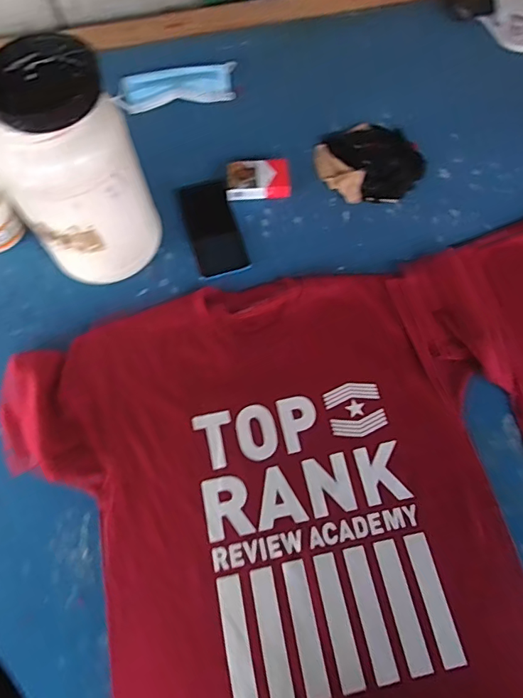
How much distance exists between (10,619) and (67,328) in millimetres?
347

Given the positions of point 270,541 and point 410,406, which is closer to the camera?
point 270,541

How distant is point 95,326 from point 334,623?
464 mm

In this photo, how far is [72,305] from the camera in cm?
67.2

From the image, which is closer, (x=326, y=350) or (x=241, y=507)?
(x=241, y=507)

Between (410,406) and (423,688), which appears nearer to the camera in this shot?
(423,688)

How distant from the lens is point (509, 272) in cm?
67.0

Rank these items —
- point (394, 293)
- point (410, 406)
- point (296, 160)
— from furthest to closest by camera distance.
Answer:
point (296, 160) > point (394, 293) > point (410, 406)

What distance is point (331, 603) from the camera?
0.512m

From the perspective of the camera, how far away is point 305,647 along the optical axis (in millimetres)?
497

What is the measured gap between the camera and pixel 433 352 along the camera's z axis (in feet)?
2.035

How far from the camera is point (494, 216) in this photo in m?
0.715

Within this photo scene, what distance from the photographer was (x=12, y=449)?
0.569 meters

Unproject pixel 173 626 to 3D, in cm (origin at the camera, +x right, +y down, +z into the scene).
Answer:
(-9.3, 29.4, 50.5)

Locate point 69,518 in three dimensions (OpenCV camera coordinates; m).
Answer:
(-0.224, 0.197, 0.555)

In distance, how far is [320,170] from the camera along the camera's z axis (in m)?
0.757

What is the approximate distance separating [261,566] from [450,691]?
0.222 meters

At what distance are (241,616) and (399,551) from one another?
18.7 centimetres

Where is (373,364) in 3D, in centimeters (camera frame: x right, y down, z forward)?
(14.5, 2.0, 61.8)

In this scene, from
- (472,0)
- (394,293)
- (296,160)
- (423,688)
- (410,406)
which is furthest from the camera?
(472,0)

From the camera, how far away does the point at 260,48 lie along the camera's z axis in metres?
0.864

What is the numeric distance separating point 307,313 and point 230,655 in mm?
409

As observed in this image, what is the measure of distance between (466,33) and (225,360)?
810 millimetres
